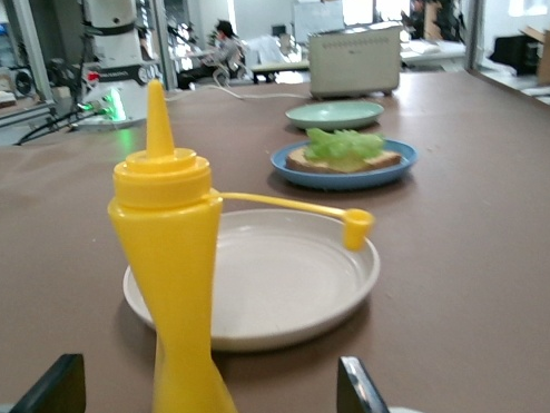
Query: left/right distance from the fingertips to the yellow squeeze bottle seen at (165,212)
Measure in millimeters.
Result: Left: 15 mm
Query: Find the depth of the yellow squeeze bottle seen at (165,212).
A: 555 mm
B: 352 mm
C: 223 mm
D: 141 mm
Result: D
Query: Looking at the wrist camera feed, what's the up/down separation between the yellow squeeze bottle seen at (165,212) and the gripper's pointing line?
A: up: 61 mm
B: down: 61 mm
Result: A
